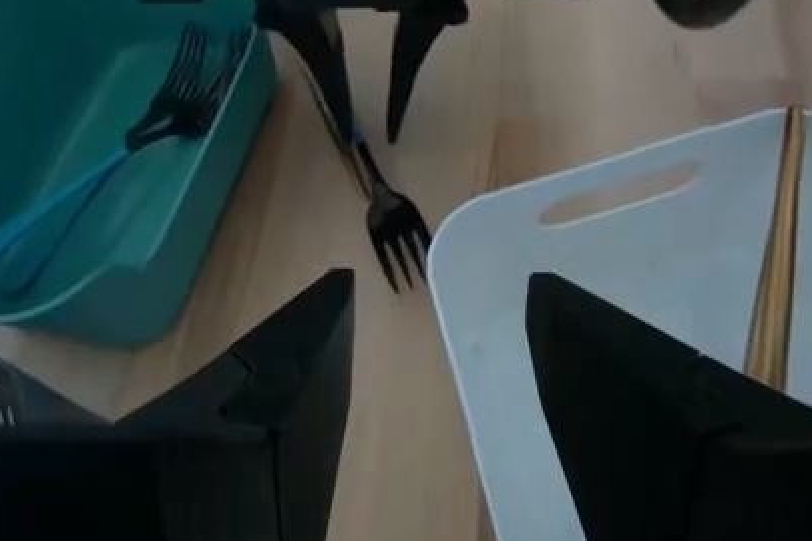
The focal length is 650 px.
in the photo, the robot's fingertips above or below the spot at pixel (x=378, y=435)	above
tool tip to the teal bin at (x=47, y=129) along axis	267 mm
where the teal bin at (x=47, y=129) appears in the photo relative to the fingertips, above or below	above
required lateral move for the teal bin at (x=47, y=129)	left
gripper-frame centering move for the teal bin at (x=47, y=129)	210 mm to the left and 37 mm down
